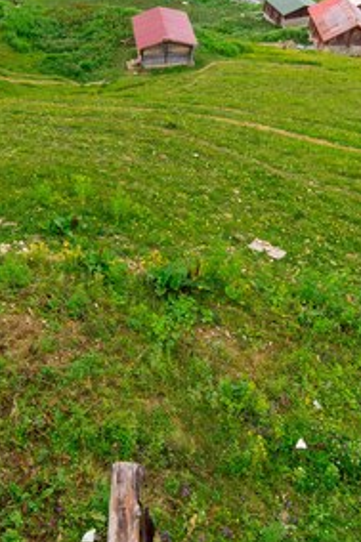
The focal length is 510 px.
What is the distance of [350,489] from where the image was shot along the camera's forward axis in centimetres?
880

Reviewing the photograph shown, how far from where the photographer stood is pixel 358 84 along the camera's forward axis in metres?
34.7

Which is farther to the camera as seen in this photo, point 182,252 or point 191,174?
point 191,174

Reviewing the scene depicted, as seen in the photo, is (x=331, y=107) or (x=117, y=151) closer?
(x=117, y=151)

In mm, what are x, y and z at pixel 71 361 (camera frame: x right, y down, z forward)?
(-1879, 1468, 9033)

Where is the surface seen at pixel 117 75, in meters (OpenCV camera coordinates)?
(-5.36, -17.09, 41.82)

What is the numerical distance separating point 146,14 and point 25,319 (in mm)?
43130

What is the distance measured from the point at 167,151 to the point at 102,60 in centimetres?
2947

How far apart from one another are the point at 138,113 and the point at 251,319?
16.1 meters

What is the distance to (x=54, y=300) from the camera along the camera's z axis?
33.3 feet

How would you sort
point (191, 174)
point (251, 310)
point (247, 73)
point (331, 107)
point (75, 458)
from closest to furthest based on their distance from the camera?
point (75, 458) < point (251, 310) < point (191, 174) < point (331, 107) < point (247, 73)

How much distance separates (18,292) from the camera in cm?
1014

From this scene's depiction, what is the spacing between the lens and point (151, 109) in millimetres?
25775

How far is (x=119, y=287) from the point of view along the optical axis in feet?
35.9

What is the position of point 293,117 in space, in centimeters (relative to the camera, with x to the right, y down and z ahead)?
(604, -829, 2716)

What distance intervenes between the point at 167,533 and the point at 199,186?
450 inches

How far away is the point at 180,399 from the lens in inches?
359

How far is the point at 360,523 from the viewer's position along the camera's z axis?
330 inches

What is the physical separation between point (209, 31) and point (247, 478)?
54190mm

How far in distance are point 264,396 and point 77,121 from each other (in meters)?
16.6

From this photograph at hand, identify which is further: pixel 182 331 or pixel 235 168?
pixel 235 168

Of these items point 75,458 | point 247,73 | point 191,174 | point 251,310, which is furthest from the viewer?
point 247,73

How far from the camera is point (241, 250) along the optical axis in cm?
1397
